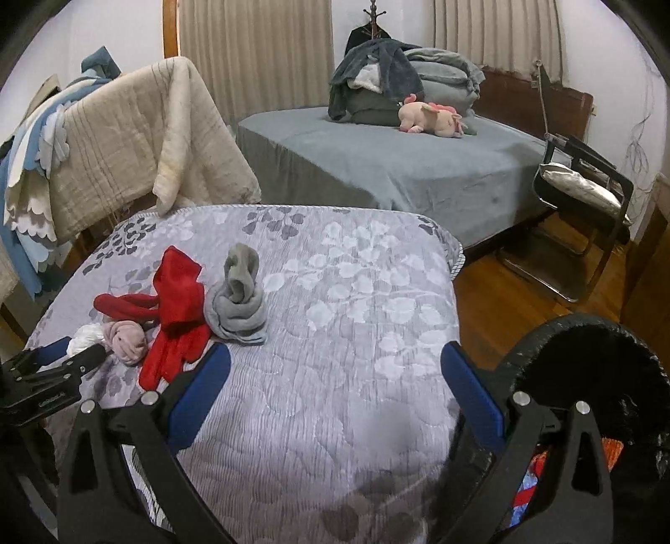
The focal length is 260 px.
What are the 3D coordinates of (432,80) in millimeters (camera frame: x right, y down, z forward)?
(485, -975, 951)

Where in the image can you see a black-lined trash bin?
(594, 376)

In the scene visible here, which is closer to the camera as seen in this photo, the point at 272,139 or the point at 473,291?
the point at 473,291

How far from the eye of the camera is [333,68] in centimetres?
198.7

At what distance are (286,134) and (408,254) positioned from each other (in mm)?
1011

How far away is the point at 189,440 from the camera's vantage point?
6.4 centimetres

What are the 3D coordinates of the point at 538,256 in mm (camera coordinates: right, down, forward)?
(1033, -93, 1009)

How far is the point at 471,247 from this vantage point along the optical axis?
84.7 centimetres

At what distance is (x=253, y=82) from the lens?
1.76m

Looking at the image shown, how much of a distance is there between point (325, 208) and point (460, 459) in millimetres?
316

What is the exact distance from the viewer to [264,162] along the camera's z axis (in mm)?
1191

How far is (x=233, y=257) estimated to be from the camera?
16.4 centimetres

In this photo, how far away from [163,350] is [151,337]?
0.124ft

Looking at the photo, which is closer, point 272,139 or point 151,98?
point 151,98

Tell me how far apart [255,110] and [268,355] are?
247.6cm

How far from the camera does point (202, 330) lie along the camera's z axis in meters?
0.19

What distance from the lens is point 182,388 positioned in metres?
0.07

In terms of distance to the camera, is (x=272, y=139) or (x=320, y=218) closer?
(x=320, y=218)
